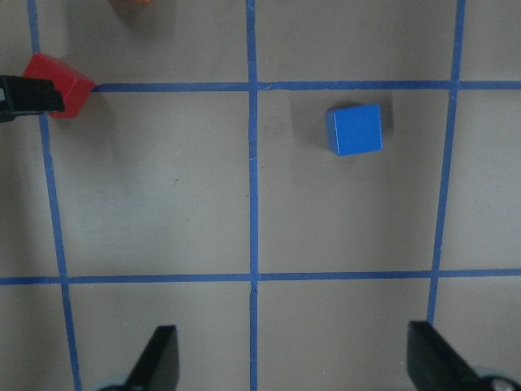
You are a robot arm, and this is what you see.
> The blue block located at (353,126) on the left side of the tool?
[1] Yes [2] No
2
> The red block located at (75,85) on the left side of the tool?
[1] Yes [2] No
1
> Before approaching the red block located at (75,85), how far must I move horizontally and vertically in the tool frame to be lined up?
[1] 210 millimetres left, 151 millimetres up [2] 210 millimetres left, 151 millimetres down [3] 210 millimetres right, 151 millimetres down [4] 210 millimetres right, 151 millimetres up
1
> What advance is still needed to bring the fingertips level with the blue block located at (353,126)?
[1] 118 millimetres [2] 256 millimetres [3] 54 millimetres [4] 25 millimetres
2
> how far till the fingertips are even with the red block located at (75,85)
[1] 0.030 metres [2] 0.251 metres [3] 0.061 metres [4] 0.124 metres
2
